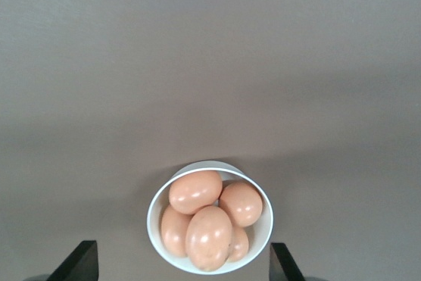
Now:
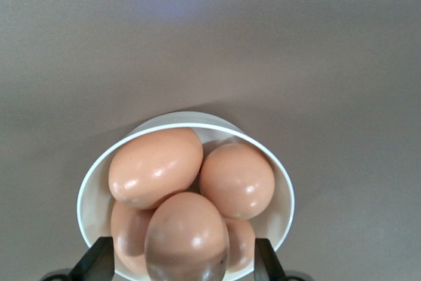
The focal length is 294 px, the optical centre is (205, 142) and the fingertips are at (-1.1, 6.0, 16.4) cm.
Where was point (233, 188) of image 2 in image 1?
[238, 207]
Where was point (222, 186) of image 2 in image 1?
[232, 205]
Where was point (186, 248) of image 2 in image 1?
[211, 237]
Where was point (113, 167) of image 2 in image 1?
[172, 189]
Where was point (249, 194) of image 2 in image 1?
[247, 211]
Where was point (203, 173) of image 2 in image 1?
[221, 197]
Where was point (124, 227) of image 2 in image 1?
[172, 225]
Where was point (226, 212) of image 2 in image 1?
[233, 220]
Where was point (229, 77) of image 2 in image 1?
[241, 143]
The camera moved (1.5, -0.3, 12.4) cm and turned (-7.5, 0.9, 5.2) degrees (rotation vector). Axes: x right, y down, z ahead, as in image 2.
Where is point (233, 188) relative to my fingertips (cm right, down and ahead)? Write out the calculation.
Same point in image 1: (238, 207)
Lens distortion: small
Without the rotation = (238, 207) rotated by (7.5, -0.9, -5.2) degrees = (237, 165)
Shift in y = 165 - 188 = -23 px
Pixels from centre = 165 - 142 = 23 px
Depth = (focal length × move down - pixels from centre × move ahead) / shift = (294 × (-0.3) - 23 × 12.4) / (-23) = (-88.2 - 285.2) / (-23) = -373.4 / (-23) = 16.2 cm
Right of the camera = (x - centre x) × depth / focal length = (233 - 205) × 16.2 / 294 = 1.5 cm
Down from the camera = (y - centre y) × depth / focal length = (188 - 142) × 16.2 / 294 = 2.5 cm
Offset = (right, down, depth) - fingertips = (1.5, 2.5, 16.2) - (-1.1, 6.0, 16.4) = (2.6, -3.5, -0.2) cm
Between the fingers? no
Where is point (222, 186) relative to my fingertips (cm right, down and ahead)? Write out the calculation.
Same point in image 1: (232, 205)
Lens distortion: small
Without the rotation = (232, 205) rotated by (7.5, -0.9, -5.2) degrees = (231, 163)
Shift in y = 163 - 186 = -23 px
Pixels from centre = 163 - 142 = 21 px
Depth = (focal length × move down - pixels from centre × move ahead) / shift = (294 × (-0.3) - 21 × 12.4) / (-23) = (-88.2 - 260.4) / (-23) = -348.6 / (-23) = 15.2 cm
Right of the camera = (x - centre x) × depth / focal length = (222 - 205) × 15.2 / 294 = 0.9 cm
Down from the camera = (y - centre y) × depth / focal length = (186 - 142) × 15.2 / 294 = 2.3 cm
Offset = (right, down, depth) - fingertips = (0.9, 2.3, 15.2) - (-1.1, 6.0, 16.4) = (2.0, -3.7, -1.2) cm
Between the fingers? no
